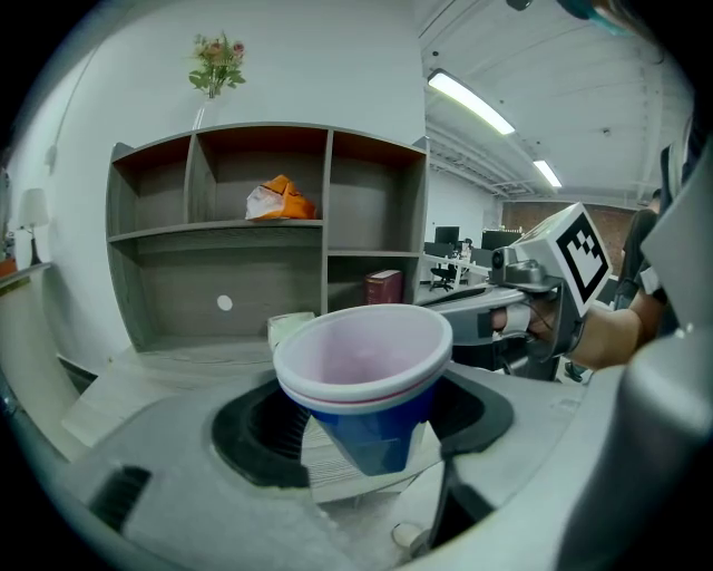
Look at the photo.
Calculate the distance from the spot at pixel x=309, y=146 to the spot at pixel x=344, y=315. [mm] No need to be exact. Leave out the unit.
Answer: 466
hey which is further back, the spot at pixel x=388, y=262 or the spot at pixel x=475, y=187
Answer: spot at pixel x=475, y=187
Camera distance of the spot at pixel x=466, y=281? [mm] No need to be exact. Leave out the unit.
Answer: 2765
